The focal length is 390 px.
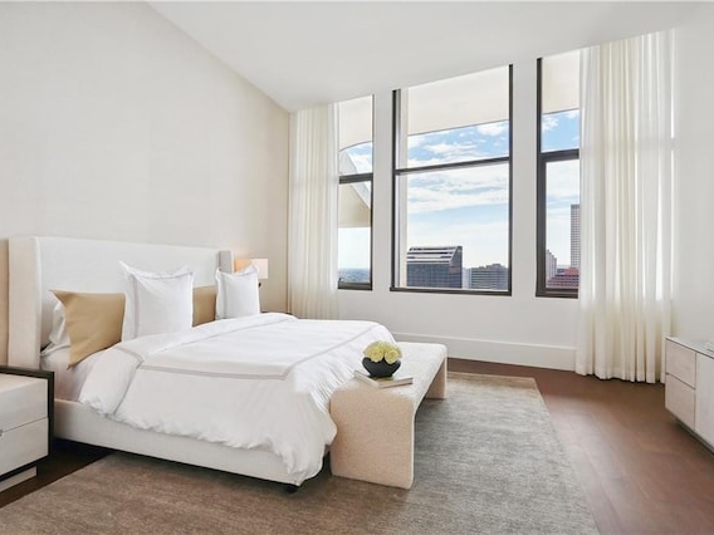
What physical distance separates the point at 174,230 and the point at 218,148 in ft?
3.42

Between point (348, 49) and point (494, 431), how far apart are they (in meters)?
3.55

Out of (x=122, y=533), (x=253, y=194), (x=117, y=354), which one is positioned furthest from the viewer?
(x=253, y=194)

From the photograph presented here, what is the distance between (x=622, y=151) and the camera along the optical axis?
11.4 feet

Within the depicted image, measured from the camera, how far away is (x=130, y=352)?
6.77 feet

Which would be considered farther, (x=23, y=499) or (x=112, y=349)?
(x=112, y=349)

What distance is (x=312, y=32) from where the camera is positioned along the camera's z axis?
11.5ft

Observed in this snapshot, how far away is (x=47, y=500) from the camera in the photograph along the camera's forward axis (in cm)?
170

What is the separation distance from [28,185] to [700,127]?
4783mm

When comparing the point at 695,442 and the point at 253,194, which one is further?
the point at 253,194

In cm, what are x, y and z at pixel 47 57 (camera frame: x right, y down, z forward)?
(-196, -133, 250)

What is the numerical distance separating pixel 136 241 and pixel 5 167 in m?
0.95

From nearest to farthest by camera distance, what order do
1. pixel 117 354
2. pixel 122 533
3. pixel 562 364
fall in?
pixel 122 533 < pixel 117 354 < pixel 562 364

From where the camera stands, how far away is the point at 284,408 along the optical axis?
5.55ft

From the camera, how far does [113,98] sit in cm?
293

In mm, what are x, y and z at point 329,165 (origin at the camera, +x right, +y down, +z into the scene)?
(-339, -1307, 4931)

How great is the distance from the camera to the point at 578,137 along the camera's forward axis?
12.4ft

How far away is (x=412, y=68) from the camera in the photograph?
4059 mm

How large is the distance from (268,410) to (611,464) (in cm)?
178

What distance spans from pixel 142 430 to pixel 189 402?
353mm

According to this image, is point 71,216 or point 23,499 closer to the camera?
point 23,499

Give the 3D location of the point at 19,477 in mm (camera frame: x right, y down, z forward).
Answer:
(-1587, 992, 1862)

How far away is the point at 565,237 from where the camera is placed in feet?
12.9
